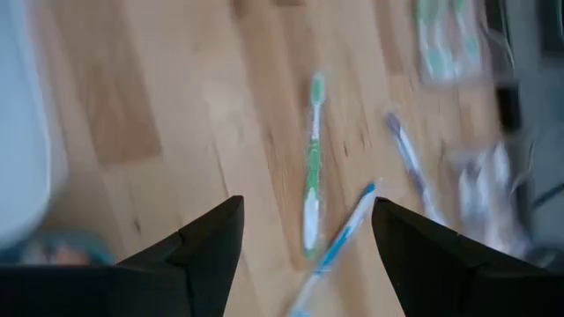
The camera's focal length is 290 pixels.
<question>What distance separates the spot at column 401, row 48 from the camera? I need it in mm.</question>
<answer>Approximately 349 millimetres.</answer>
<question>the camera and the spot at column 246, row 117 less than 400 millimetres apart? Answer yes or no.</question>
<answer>Yes.</answer>
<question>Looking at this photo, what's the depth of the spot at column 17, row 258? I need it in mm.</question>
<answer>Approximately 188 millimetres.</answer>
